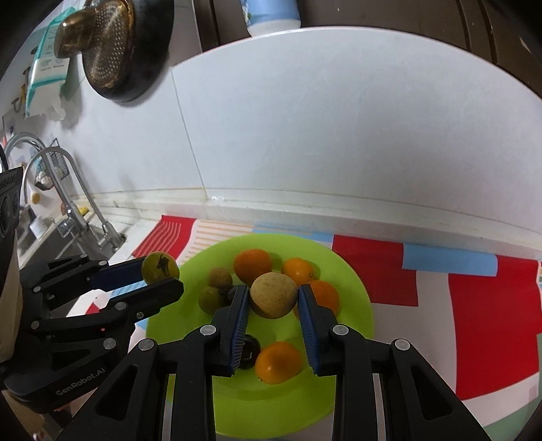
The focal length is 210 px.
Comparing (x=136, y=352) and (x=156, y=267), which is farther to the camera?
(x=156, y=267)

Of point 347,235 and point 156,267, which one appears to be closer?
point 156,267

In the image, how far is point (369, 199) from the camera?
0.714ft

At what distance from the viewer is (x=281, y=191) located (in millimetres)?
256

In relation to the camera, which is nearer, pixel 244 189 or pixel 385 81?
pixel 385 81

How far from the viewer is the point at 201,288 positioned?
21.3cm

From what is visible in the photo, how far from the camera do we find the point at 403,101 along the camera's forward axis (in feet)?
0.461

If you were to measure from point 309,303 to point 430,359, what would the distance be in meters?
0.150

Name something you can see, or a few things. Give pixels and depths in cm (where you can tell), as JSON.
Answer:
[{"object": "round lime-green plastic plate", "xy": [352, 292], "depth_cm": 17.4}, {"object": "small dark glossy fruit", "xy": [249, 345], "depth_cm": 13.8}, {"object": "dark perforated pan", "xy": [113, 50]}]

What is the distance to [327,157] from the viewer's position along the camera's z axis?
0.207 m

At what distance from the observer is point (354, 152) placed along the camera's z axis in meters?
0.193

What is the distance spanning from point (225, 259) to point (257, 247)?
4.0 cm

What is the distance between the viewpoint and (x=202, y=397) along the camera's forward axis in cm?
4.1

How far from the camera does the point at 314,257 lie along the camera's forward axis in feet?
0.710

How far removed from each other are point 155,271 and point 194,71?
0.216m

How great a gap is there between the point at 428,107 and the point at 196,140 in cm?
26.7

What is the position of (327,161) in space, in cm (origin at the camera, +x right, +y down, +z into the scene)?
(6.0, -6.2, 21.1)

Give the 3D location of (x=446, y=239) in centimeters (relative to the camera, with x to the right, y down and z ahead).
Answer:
(20.7, 1.8, 18.3)
